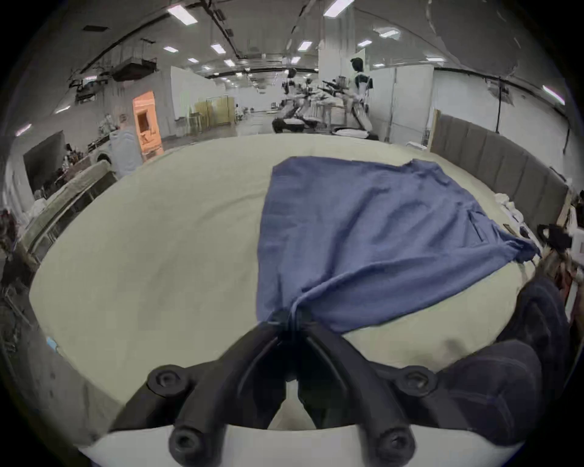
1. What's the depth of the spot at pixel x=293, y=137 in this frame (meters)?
0.787 m
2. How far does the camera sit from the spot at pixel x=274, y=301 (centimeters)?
15.2 cm
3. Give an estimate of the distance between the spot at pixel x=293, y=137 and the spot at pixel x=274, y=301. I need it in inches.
33.1 in
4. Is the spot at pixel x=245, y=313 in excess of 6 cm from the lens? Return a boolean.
true
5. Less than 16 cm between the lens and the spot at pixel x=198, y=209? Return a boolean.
false
